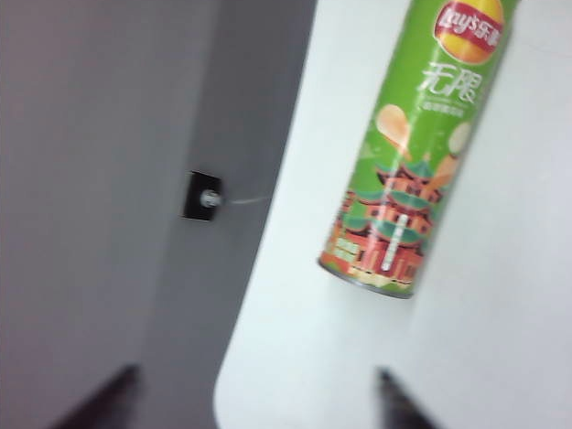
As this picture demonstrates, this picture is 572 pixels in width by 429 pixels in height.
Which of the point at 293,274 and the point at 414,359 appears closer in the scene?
the point at 414,359

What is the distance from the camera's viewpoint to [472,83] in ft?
0.802

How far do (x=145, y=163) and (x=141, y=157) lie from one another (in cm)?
1.1

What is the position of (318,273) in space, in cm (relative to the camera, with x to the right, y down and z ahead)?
(2.7, 4.8, 34.2)

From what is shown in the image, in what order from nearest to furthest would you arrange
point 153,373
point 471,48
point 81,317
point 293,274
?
point 471,48, point 293,274, point 81,317, point 153,373

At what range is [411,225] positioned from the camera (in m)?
0.248

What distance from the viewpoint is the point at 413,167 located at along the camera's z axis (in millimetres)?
245

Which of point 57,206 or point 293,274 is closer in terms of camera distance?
point 293,274

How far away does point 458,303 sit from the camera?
0.950 feet

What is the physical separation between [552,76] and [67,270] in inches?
24.11

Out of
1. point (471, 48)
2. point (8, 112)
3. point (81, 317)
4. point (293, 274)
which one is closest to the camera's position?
point (471, 48)

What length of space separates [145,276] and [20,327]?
21.0 cm

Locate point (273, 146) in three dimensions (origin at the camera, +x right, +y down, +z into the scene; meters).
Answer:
(-0.031, -0.164, 1.003)

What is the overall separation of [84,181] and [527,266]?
1.834ft

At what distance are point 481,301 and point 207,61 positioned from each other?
651 mm

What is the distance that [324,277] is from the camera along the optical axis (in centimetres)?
33.9

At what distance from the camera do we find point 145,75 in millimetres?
654

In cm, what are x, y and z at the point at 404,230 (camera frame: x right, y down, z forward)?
(7.1, 1.0, 24.7)

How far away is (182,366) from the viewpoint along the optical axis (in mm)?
870

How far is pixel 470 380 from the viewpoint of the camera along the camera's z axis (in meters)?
0.281

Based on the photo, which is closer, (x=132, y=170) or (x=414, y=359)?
(x=414, y=359)

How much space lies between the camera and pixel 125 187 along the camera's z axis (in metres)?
0.663

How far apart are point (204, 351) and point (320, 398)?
2.129 ft
